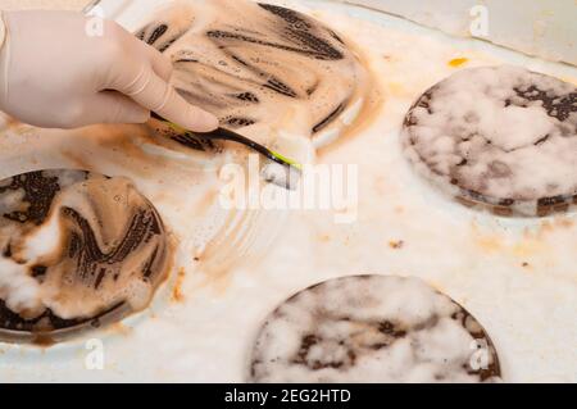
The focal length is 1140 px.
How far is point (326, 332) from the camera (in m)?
0.761
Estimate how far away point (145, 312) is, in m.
0.800
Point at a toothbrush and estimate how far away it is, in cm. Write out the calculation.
Pixel: (235, 139)
Edges: (153, 116), (301, 166)
Apparent span = √((301 - 153)² + (166 - 116)²) = 156 px
Real span ≈ 12.3 cm
Distance from the camera = focal length × real span / apparent span = 1140 × 12.3 / 156 = 89.9 cm
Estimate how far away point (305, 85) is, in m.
0.928
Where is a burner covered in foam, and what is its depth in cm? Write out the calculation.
Pixel: (373, 335)
Edges: (260, 335), (491, 342)
Apparent span = √((491 - 260)² + (342 - 335)²) = 231 px
Real span ≈ 15.4 cm
Distance from the camera = focal length × real span / apparent span = 1140 × 15.4 / 231 = 76.0 cm
